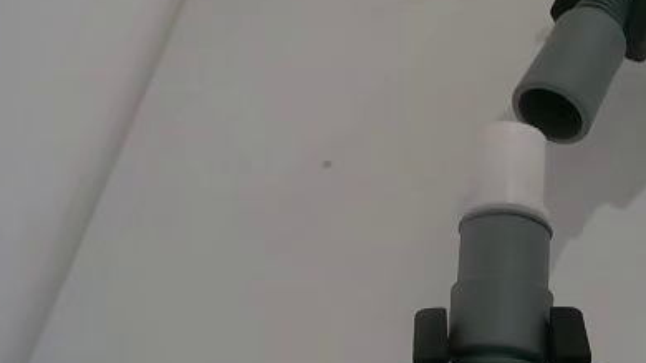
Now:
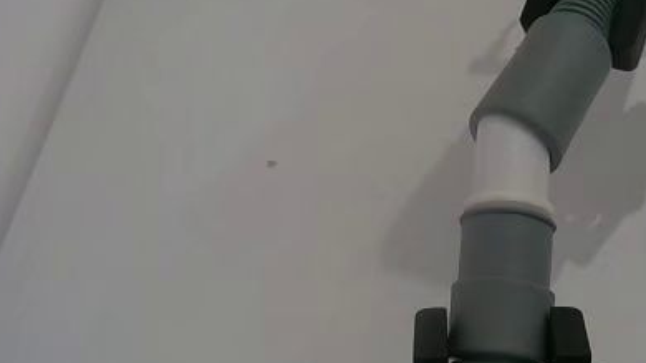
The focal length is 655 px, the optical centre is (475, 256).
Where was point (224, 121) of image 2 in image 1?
[286, 126]
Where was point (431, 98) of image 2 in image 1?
[479, 104]
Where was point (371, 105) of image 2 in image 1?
[423, 110]
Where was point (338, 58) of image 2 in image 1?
[393, 67]
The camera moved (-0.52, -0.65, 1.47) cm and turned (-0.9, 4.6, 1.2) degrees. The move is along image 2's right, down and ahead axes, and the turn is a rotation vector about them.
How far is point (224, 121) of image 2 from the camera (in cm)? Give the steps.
Match in image 1: (286, 126)
Lens distortion: small
Corrected for the turn = (286, 126) rotated by (0.9, -4.6, -1.2) degrees = (224, 116)
Shift in y = 116 - 121 = -5 px, too small to triangulate
Depth ≈ 37.4 cm
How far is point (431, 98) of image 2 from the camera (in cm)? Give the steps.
Match in image 1: (479, 104)
Lens distortion: small
Corrected for the turn = (479, 104) rotated by (0.9, -4.6, -1.2) degrees = (423, 93)
Shift in x = 423 - 431 = -8 px, too small to triangulate
Depth ≈ 36.3 cm
